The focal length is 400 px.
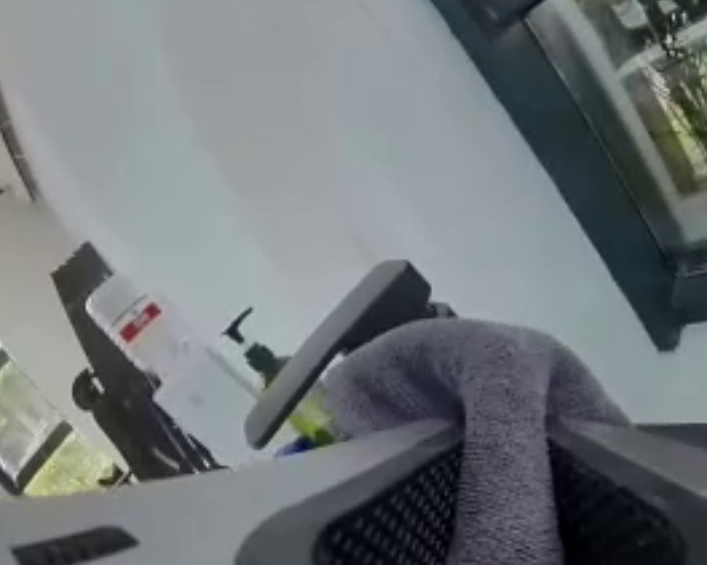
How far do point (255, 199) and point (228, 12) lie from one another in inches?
9.33

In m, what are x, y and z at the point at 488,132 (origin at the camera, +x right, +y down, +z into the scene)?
(0.150, -0.175, 0.430)

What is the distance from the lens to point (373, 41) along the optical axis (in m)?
0.38

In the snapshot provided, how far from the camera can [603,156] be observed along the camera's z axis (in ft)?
1.65

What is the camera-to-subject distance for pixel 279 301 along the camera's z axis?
733mm

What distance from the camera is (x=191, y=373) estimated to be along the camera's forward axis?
5.957ft

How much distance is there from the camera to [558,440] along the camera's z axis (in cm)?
8.3

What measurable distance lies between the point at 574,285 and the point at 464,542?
18.19 inches

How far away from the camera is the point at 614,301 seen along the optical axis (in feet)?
1.63

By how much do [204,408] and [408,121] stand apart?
68.25 inches

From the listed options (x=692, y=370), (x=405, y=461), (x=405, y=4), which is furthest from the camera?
(x=692, y=370)

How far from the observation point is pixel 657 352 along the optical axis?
0.53 m

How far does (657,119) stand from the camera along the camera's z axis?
1.542 feet

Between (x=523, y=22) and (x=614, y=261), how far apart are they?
0.38 m

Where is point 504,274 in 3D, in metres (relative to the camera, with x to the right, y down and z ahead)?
(0.165, -0.006, 0.430)

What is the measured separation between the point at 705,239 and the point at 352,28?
0.70 metres

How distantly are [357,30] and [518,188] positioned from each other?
25.5 centimetres

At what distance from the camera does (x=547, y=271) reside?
0.46 m

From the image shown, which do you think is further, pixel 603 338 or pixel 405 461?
pixel 603 338

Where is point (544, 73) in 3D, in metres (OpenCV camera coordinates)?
(0.249, -0.290, 0.464)

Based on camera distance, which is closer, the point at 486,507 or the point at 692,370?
the point at 486,507

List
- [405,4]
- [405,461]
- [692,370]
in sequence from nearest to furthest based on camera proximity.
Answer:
[405,461]
[405,4]
[692,370]

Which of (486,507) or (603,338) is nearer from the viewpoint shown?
(486,507)
